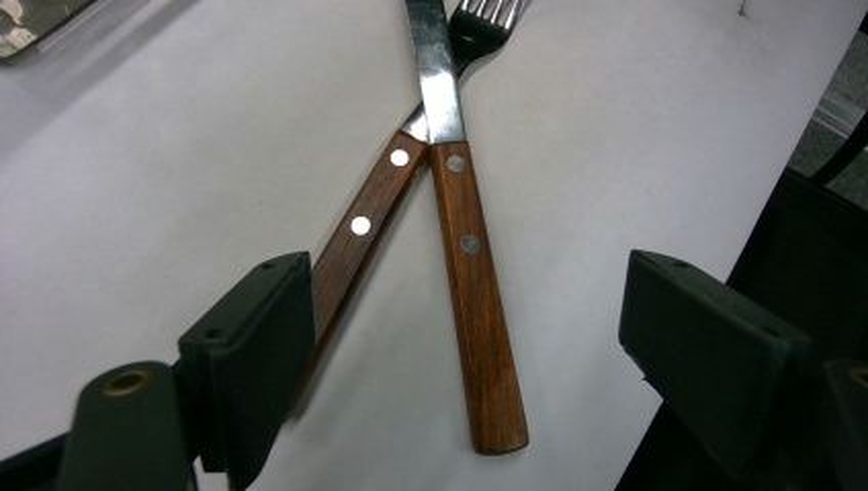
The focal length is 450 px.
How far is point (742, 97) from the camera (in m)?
0.178
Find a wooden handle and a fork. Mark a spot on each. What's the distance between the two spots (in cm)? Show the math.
Wooden handle: at (492, 393), depth ≈ 12.8 cm
Fork: at (484, 21), depth ≈ 17.5 cm
Offset in the image plane ≈ 13.1 cm
Depth offset = 17.5 - 12.8 = 4.7 cm
Total distance = √(offset in the image plane² + depth offset²) = √(13.1² + 4.7²) = 13.9 cm
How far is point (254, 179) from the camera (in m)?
0.151
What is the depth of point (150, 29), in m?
0.165
